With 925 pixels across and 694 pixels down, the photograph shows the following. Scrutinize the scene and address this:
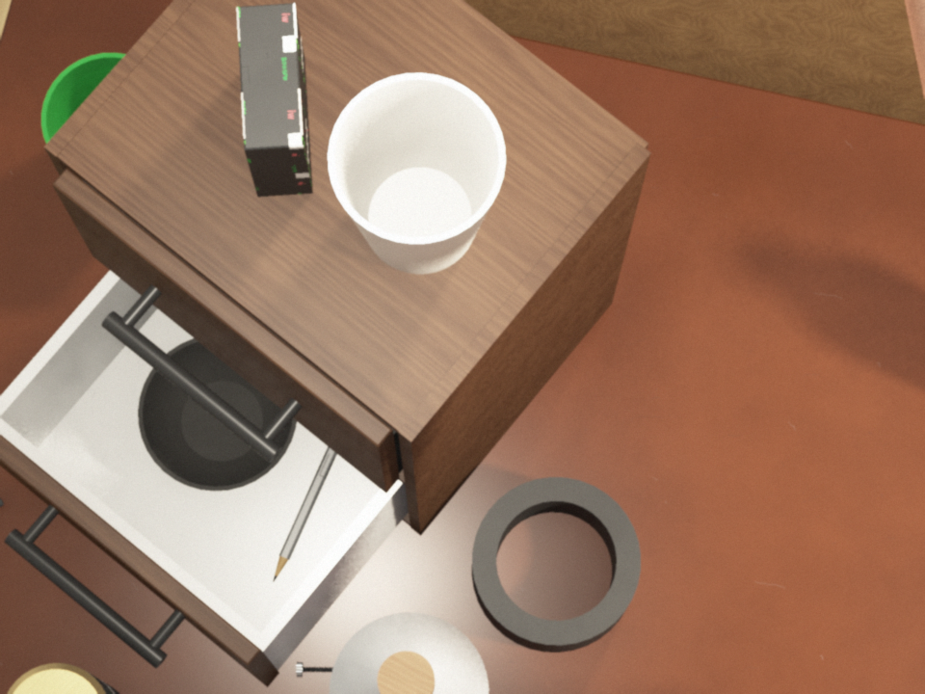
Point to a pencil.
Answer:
(305, 510)

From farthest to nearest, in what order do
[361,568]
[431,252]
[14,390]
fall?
1. [361,568]
2. [14,390]
3. [431,252]

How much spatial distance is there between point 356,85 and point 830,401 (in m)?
0.47

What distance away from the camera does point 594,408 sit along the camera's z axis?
1.64 metres

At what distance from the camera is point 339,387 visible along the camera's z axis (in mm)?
1308

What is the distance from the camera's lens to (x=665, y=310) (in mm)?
1657

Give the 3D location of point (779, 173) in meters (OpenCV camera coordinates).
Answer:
(0.214, -0.117, 1.678)

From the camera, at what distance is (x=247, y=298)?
130.7 centimetres

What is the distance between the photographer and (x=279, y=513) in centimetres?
161.6

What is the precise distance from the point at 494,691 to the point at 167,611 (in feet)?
0.72

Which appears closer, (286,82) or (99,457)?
(286,82)

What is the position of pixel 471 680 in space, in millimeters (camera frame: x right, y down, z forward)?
(5, 182, 1356)

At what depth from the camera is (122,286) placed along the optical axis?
5.053 feet

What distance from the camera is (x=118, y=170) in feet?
4.34

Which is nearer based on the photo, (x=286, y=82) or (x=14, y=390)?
(x=286, y=82)

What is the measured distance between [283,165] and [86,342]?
33.6 centimetres

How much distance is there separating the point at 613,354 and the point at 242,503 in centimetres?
26.4

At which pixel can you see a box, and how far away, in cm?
(275, 99), 124.0 cm

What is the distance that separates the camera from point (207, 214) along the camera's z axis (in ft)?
4.32
